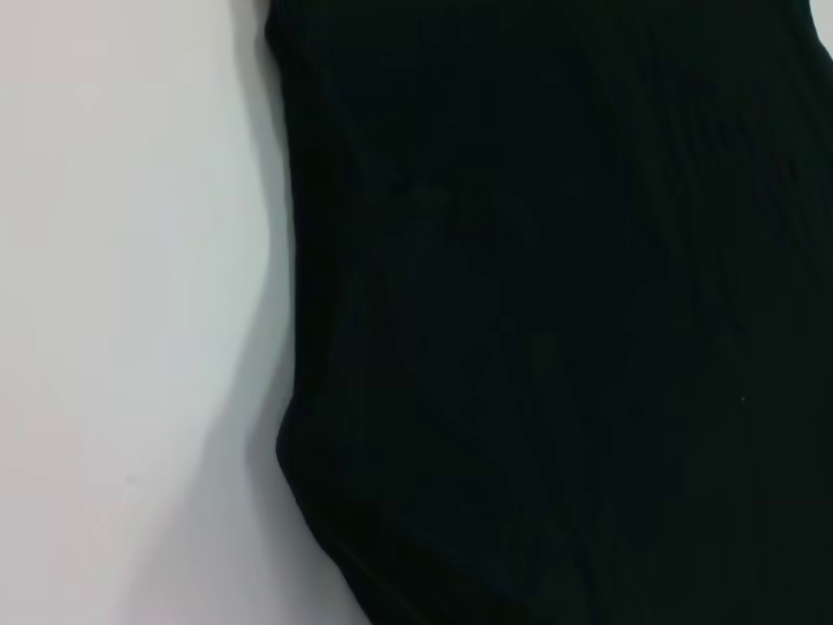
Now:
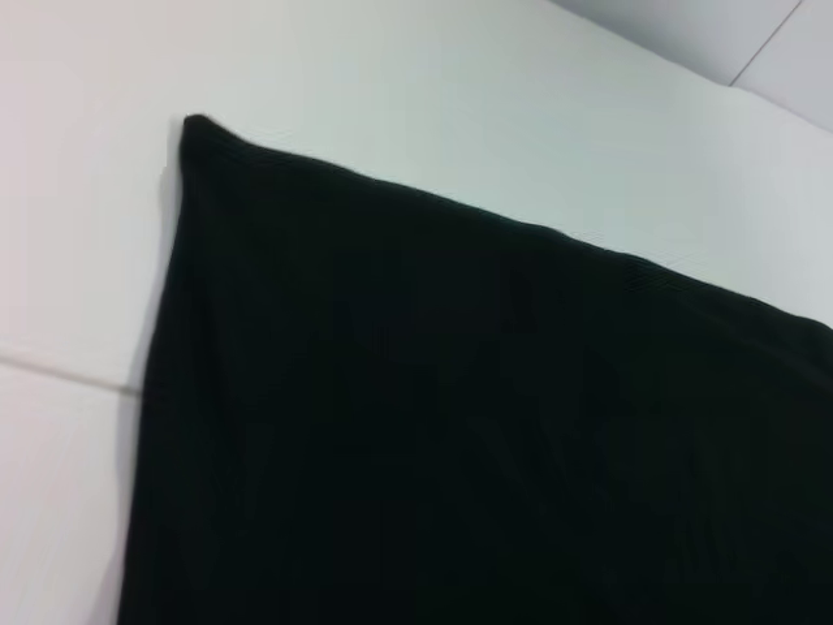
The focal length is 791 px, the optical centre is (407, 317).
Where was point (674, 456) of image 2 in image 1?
[664, 23]
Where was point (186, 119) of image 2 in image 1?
out of view
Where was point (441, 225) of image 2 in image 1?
out of view
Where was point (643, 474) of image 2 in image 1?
[643, 28]
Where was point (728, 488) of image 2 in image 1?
[695, 58]
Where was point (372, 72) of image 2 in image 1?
out of view
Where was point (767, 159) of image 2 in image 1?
out of view
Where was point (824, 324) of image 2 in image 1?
out of view
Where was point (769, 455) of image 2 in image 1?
[724, 45]
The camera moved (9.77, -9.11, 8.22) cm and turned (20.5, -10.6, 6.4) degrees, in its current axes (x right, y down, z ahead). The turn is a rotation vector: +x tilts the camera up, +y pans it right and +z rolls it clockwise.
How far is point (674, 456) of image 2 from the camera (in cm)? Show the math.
Match in image 1: (664, 23)
Lens distortion: small
Corrected for the turn = (664, 23) rotated by (-20.5, 10.6, -6.4) degrees = (793, 274)
Parallax in y = 274 - 456 = -182 px
Pixels from centre = 274 - 317 = -43 px
Depth = (focal length * move down - pixels from centre * move ahead) / parallax = (791 * (-9.11) - (-43) * 8.22) / (-182) = (-7206.01 - (-353.46)) / (-182) = -6852.55 / (-182) = 37.7 cm
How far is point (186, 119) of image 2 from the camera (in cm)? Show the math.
Match in image 1: out of view, so can't triangulate
Depth by eye ~ 39.4 cm
